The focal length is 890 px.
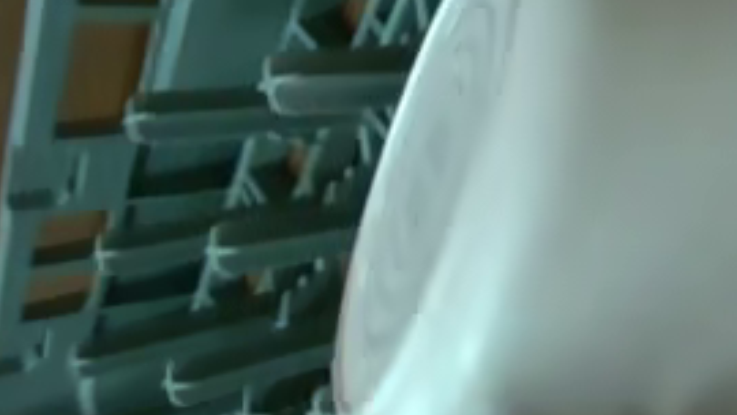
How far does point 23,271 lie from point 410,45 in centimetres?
20.6

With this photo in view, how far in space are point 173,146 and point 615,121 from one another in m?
0.266

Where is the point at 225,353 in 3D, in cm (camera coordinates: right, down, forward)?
(-5.0, 5.2, 33.0)

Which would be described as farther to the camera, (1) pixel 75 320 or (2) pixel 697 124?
(1) pixel 75 320

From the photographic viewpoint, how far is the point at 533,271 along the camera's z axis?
107 mm

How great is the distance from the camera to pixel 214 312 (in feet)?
1.169

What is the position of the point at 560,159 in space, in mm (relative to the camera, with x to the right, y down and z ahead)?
(24, -6, 105)

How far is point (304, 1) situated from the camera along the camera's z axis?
12.48 inches

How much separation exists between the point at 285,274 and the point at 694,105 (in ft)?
0.867

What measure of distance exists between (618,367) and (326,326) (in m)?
0.229

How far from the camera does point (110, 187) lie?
0.344m

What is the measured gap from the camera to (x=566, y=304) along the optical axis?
0.351 feet

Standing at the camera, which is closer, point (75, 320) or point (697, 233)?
point (697, 233)

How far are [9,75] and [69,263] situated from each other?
0.270ft

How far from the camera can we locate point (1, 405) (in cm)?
40.2

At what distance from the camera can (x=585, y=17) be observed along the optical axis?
0.353 ft

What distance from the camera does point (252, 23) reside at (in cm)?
31.7

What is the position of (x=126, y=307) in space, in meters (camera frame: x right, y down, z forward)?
(-0.102, 0.043, 0.403)

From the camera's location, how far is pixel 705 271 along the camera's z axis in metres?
0.106

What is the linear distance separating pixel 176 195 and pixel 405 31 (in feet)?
0.446

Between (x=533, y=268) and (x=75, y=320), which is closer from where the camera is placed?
(x=533, y=268)
